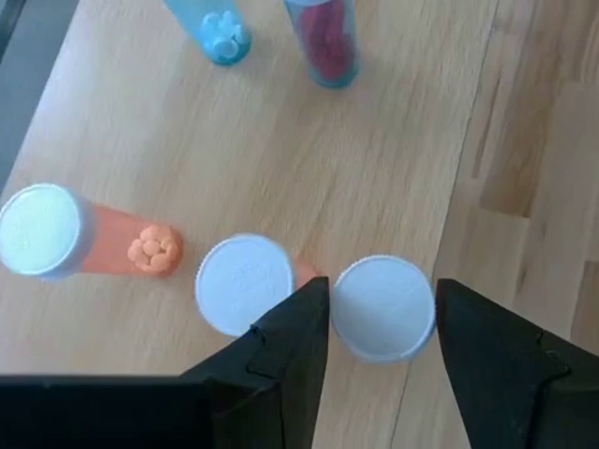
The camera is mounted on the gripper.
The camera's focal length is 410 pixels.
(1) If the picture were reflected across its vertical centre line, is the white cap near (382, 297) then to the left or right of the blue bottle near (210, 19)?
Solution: Left
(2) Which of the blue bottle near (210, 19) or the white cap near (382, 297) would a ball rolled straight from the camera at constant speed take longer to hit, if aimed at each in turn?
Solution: The blue bottle
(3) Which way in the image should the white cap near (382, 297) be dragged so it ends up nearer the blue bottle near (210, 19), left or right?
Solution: Left
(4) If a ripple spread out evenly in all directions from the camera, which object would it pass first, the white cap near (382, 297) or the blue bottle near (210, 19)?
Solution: The white cap
